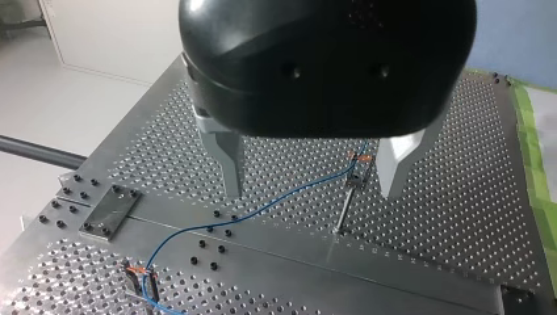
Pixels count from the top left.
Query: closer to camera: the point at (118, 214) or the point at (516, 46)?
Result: Between the point at (118, 214) and the point at (516, 46), the one closer to the camera is the point at (118, 214).
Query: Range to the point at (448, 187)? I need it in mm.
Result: From where the picture was taken, the point at (448, 187) is about 741 millimeters away.
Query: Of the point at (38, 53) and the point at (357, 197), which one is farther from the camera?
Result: Of the point at (357, 197) and the point at (38, 53), the one with the larger depth is the point at (38, 53).
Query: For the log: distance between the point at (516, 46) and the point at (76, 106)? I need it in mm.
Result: The Euclidean distance from the point at (516, 46) to the point at (76, 106) measures 1758 millimeters.
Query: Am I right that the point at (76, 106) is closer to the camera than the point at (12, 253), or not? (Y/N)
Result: N.
